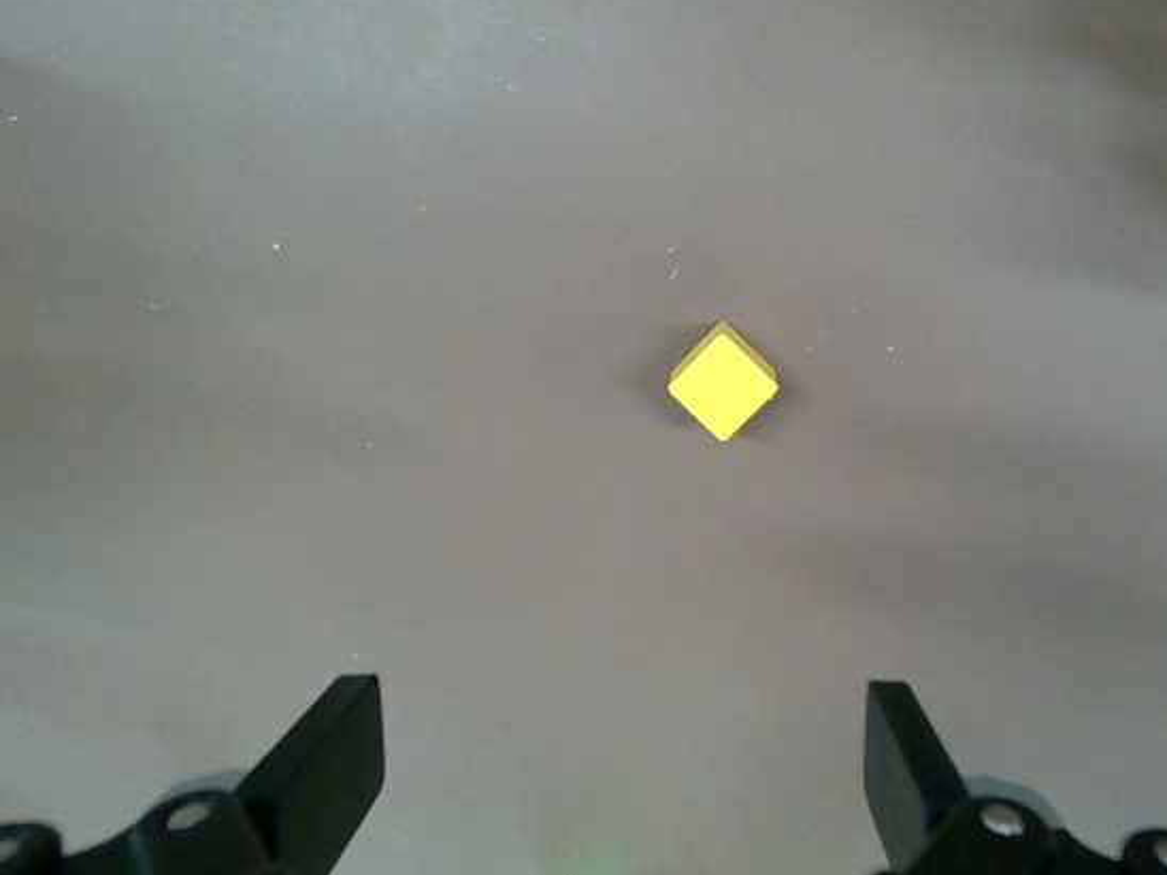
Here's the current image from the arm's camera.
Operator: What's the grasp width for the block (metres)? Round it. Just the number.
Robot: 0.05
Operator: At what distance from the camera does the block appear (metres)? Round it. Just the number.
Robot: 0.50
